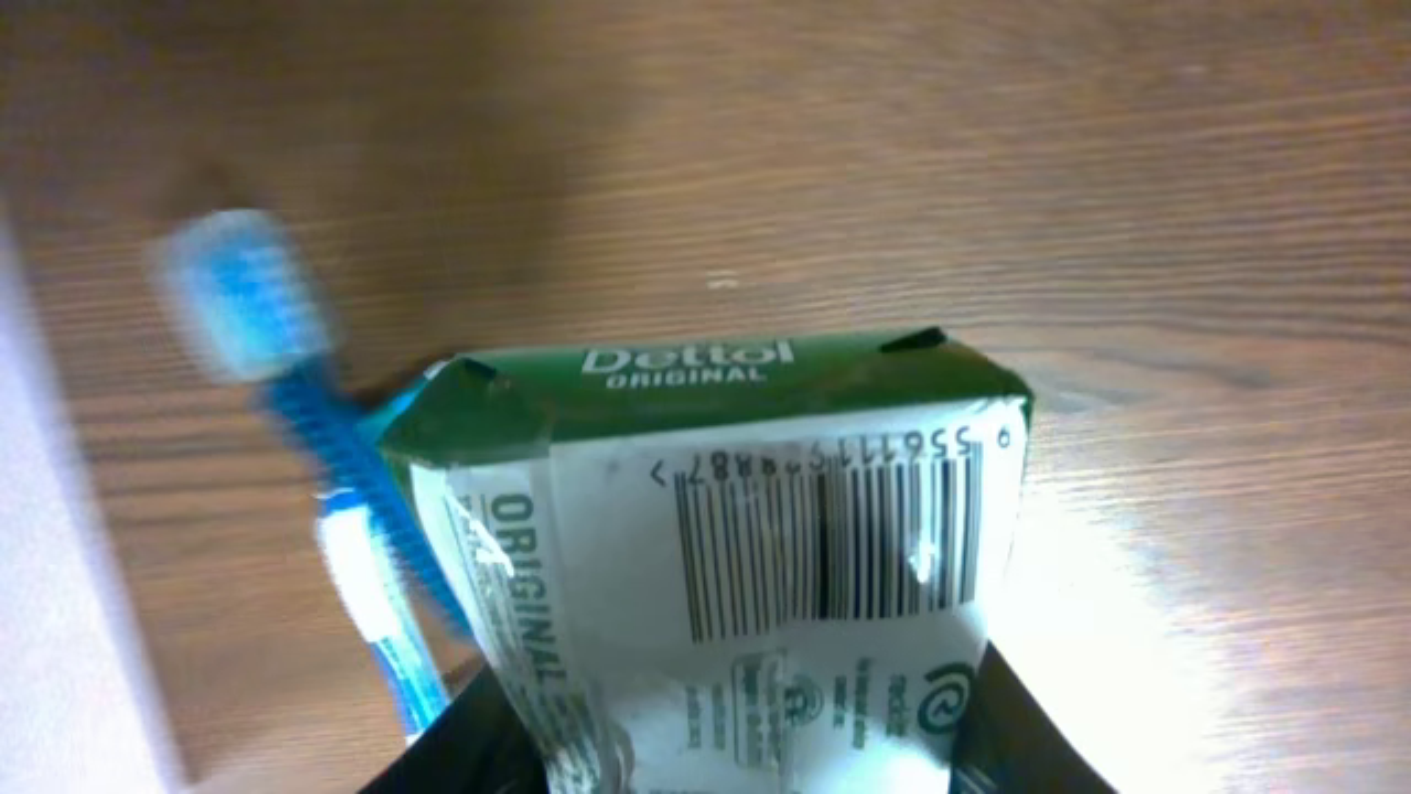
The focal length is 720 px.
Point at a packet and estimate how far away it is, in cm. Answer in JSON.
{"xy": [717, 508], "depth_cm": 5.8}
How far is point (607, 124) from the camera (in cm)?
17.0
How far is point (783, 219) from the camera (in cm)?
17.6
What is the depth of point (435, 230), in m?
0.172
